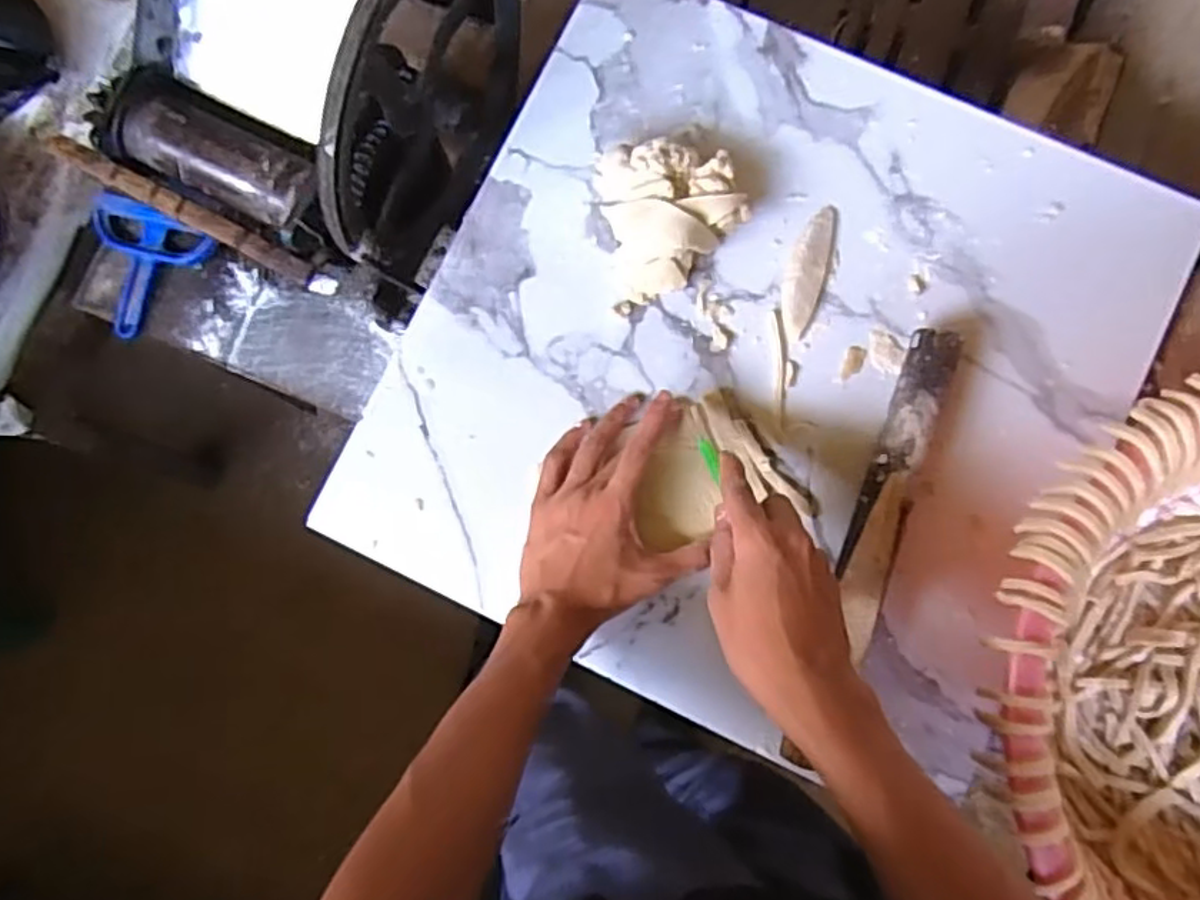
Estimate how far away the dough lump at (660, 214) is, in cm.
58.0
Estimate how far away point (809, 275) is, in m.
0.584
